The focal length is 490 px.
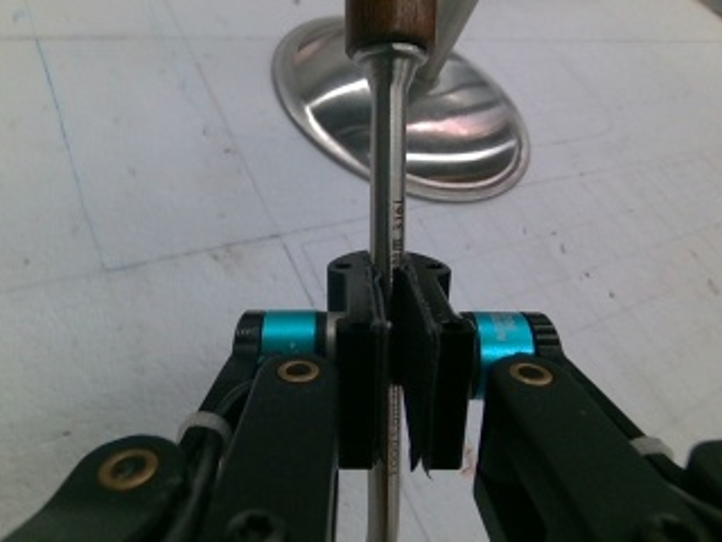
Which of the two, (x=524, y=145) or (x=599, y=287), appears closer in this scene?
(x=599, y=287)

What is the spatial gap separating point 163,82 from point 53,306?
121mm

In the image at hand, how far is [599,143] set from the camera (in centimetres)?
31.4

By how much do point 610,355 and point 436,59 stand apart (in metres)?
0.161

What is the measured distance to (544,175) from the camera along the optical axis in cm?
27.5

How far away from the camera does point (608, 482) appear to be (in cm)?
5.2

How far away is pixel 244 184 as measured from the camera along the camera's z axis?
20.1cm

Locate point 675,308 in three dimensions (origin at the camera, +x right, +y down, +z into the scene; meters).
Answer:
(0.154, 0.018, 0.247)

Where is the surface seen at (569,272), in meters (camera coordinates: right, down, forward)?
(0.098, 0.001, 0.236)

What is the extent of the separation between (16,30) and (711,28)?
24.99 inches

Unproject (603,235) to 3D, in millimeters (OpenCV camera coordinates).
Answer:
(126, -18, 261)

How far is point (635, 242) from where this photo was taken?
26.6cm

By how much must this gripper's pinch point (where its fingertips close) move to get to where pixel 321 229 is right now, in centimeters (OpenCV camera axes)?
(-2.0, -2.5, 8.7)

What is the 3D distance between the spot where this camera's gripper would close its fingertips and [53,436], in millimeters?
96

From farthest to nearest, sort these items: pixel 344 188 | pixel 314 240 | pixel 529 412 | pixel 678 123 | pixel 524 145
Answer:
1. pixel 678 123
2. pixel 524 145
3. pixel 344 188
4. pixel 314 240
5. pixel 529 412

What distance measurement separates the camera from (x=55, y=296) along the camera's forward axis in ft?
0.489

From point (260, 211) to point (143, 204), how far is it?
44 millimetres

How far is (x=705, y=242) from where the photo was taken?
0.289 m

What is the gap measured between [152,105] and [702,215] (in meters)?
0.316

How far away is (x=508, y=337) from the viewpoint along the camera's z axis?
8.0cm

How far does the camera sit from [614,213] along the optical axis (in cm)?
27.5

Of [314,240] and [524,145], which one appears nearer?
[314,240]

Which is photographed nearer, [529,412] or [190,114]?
[529,412]

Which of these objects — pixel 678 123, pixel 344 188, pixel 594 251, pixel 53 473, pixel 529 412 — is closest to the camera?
pixel 529 412

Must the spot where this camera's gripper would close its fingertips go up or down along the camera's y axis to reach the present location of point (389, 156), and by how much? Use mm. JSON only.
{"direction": "up", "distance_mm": 28}

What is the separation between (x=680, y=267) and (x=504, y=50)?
0.607 ft

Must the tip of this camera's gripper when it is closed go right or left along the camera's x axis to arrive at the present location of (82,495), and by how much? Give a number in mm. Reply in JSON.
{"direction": "left", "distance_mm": 33}
